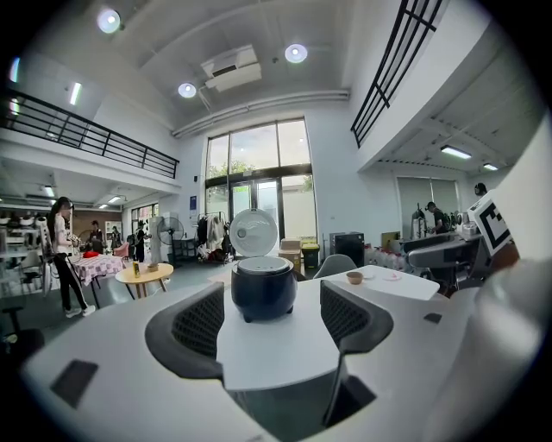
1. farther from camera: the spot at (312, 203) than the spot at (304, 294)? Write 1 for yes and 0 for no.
1
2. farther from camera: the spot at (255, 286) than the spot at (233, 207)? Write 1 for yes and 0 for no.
0
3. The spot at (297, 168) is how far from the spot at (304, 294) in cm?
approx. 414cm
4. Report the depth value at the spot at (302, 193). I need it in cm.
approx. 421cm
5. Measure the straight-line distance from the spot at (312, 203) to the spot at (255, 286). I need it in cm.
approx. 396cm
